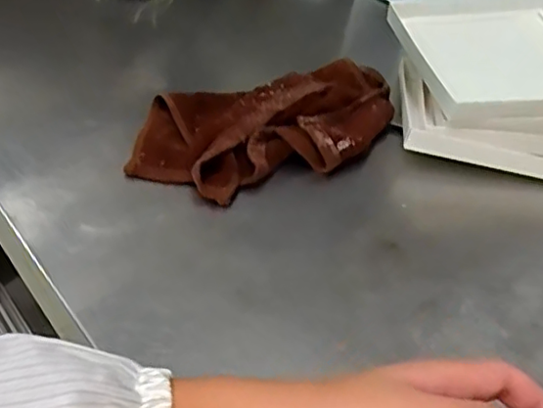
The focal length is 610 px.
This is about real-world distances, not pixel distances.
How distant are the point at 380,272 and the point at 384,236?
0.136ft

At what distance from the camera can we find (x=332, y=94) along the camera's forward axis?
1.880ft

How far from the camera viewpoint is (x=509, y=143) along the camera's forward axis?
535 mm

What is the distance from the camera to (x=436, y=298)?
424mm

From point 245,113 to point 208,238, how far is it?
133mm

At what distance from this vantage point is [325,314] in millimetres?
417

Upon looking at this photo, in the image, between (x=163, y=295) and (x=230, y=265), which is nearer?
(x=163, y=295)

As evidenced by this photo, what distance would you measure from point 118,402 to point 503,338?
0.833 ft

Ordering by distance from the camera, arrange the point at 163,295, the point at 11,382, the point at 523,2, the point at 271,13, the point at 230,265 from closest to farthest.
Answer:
the point at 11,382 < the point at 163,295 < the point at 230,265 < the point at 523,2 < the point at 271,13

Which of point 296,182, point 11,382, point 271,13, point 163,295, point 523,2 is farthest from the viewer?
point 271,13

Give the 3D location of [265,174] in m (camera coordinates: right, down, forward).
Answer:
(-0.005, -0.025, 0.513)

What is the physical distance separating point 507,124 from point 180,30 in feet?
3.15

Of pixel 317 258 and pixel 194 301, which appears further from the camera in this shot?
pixel 317 258

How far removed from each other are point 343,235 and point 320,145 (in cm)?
9.0

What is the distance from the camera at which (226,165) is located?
499mm

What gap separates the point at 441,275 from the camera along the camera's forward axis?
44.4 centimetres

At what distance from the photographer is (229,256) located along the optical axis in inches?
17.96

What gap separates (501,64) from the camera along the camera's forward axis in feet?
2.27

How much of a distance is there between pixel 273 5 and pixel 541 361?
3.006ft

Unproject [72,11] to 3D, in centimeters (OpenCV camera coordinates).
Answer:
(-39.6, -38.4, 121.1)

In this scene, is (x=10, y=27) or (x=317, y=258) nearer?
(x=317, y=258)

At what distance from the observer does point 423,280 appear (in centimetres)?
43.9

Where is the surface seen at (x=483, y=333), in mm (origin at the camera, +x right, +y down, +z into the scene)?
(139, 85, 402)
